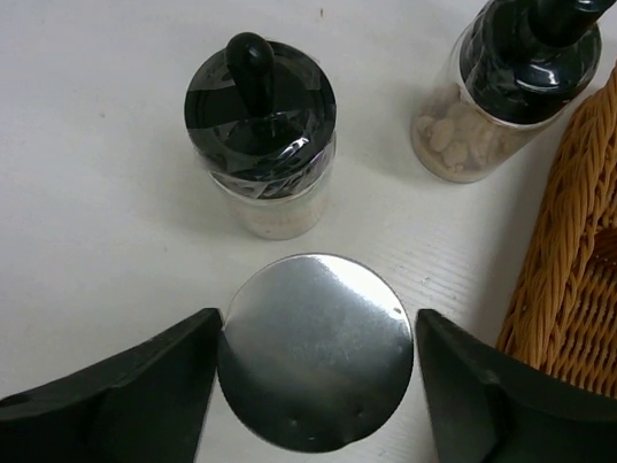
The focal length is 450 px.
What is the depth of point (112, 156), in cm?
28.5
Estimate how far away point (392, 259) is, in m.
0.287
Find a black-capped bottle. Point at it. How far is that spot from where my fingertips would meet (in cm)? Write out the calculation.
Where the fingertips would meet: pixel (317, 319), depth ≈ 14.9 cm
Black-capped bottle: pixel (262, 115), depth ≈ 17.5 cm
Ahead = object depth − fingertip depth = 17.5 − 14.9 = 2.6 cm
Right of the fingertips ≈ -2.2 cm
Down from the fingertips ≈ -7.7 cm
Distance = √(ahead² + right² + down²) = √(2.6² + (-2.2)² + (-7.7)²) = 8.4 cm
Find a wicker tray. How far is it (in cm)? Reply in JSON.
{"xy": [615, 263], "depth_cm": 27.4}
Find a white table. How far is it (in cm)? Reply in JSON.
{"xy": [75, 217], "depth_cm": 27.9}
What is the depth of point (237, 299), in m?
0.133
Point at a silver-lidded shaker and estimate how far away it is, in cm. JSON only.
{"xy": [315, 355], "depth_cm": 12.8}
